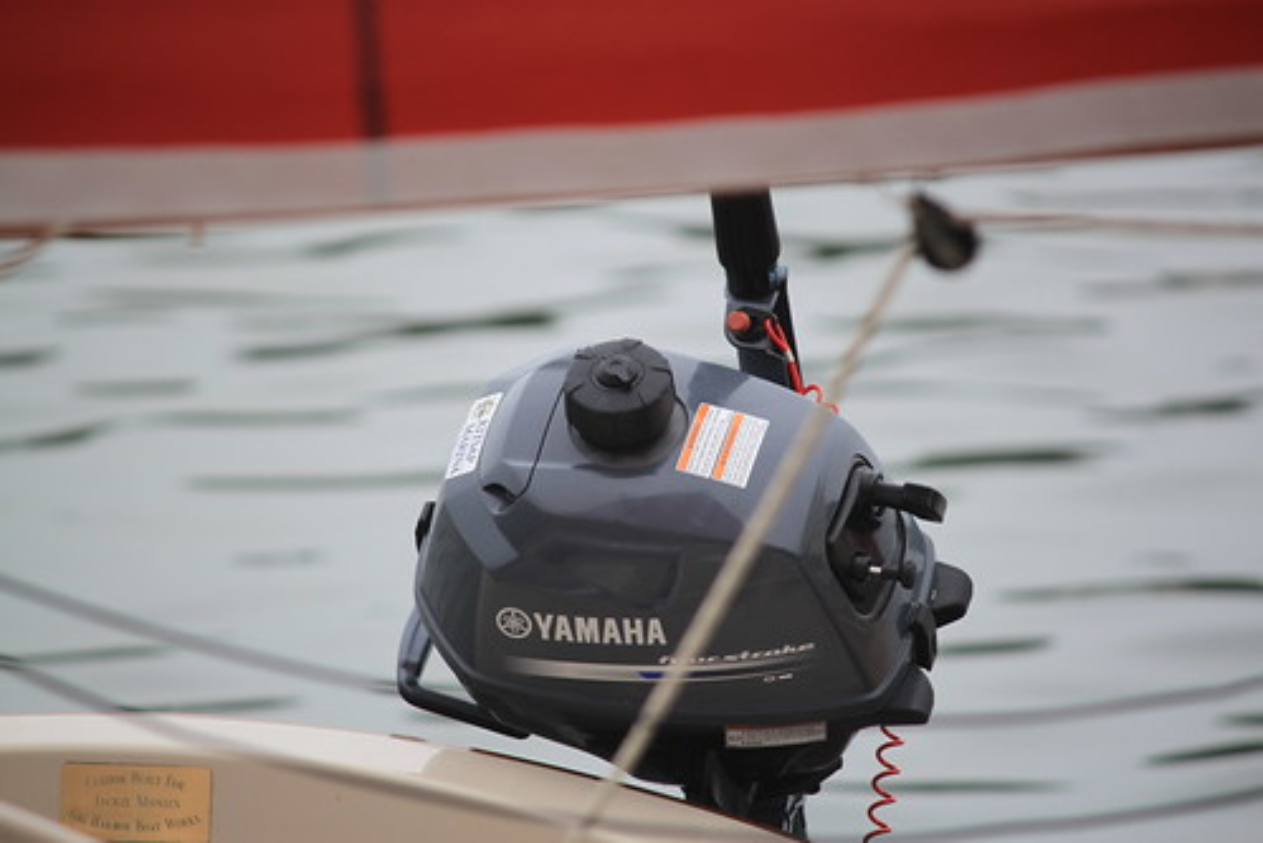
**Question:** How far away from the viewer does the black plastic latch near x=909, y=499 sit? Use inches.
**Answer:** 84.4 in

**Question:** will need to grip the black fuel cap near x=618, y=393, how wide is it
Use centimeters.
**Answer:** 7.2 cm

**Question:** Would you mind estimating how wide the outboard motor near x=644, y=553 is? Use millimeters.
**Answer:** 346 mm

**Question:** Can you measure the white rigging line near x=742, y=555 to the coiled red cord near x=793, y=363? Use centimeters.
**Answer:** 48.9 cm

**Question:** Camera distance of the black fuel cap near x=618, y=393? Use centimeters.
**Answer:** 212.4 cm

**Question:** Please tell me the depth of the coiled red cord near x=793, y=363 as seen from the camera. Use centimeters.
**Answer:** 230.8 cm

